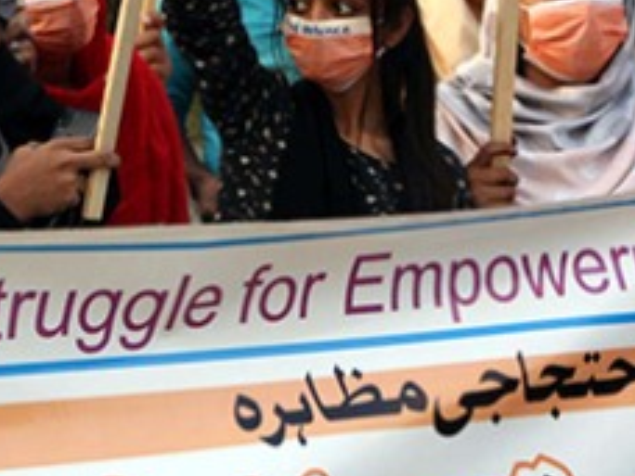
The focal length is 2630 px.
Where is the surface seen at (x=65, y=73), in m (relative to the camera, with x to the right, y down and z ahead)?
(-0.44, -0.29, 4.59)

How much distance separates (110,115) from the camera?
12.7ft

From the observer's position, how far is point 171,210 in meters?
4.39

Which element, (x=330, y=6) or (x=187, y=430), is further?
(x=330, y=6)

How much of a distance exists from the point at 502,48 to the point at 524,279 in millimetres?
704

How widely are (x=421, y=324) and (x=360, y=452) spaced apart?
0.67 ft

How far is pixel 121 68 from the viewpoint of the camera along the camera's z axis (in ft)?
12.7

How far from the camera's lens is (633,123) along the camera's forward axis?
513 cm

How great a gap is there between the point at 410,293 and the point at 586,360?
27 cm

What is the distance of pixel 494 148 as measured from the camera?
4328 mm

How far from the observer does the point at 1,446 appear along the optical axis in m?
3.29

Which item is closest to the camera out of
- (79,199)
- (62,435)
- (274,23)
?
(62,435)

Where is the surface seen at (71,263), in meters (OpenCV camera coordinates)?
(-0.32, 0.03, 3.38)

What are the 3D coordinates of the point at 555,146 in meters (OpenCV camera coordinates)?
(0.45, -0.17, 5.04)

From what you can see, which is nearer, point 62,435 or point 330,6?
point 62,435

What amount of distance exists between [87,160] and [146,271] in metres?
0.51

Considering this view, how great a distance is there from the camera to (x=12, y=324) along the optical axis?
3336 mm

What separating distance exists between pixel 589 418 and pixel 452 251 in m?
0.29

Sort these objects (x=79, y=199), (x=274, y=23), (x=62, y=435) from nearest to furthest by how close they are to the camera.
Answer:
1. (x=62, y=435)
2. (x=79, y=199)
3. (x=274, y=23)

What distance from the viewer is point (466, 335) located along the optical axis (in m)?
3.58

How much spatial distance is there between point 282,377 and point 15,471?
1.28 feet

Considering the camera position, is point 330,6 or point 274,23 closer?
point 330,6

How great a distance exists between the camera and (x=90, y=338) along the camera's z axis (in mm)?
3372
